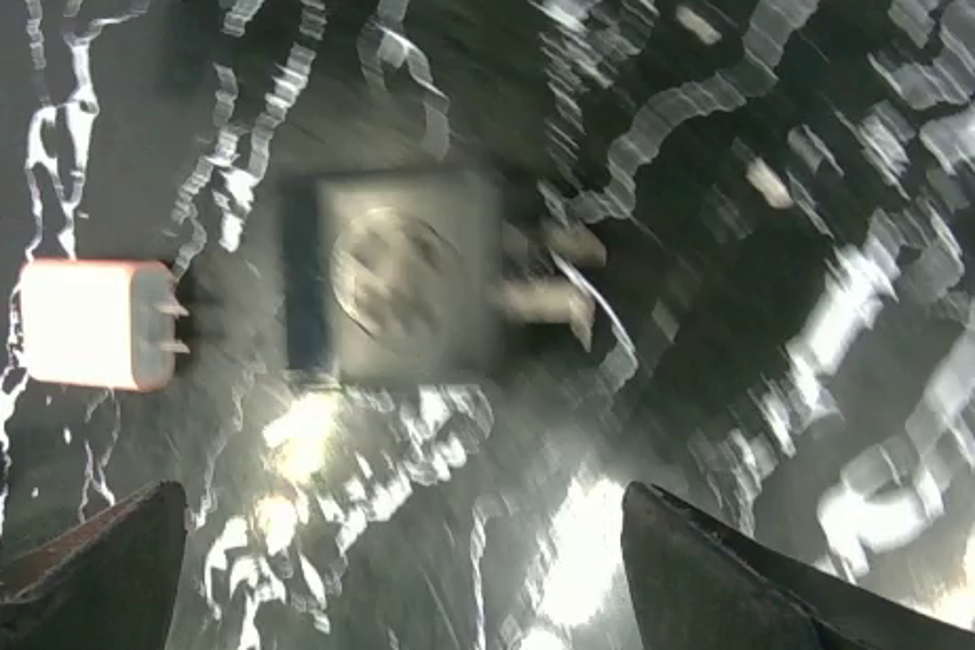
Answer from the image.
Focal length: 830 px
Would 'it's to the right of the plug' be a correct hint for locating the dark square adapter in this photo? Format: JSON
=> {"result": "yes"}
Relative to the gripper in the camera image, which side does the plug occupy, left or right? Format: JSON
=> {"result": "left"}
